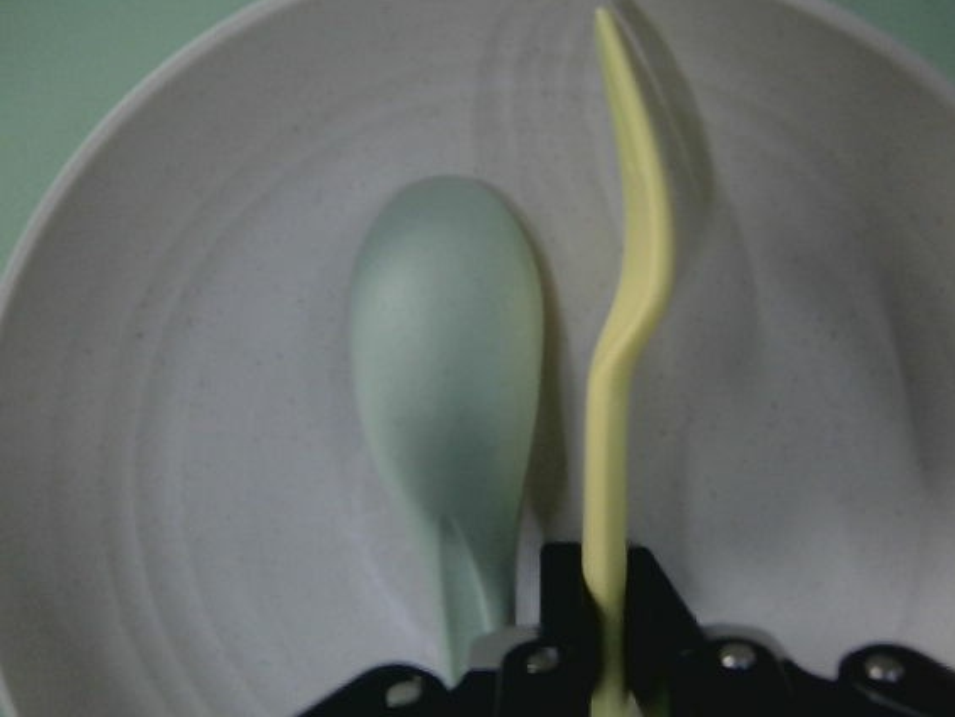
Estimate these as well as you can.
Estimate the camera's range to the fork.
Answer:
14.6 cm
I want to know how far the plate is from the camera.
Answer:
14.7 cm
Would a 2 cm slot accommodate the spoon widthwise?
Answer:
no
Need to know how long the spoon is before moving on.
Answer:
9.7 cm
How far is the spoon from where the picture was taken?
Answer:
14.6 cm
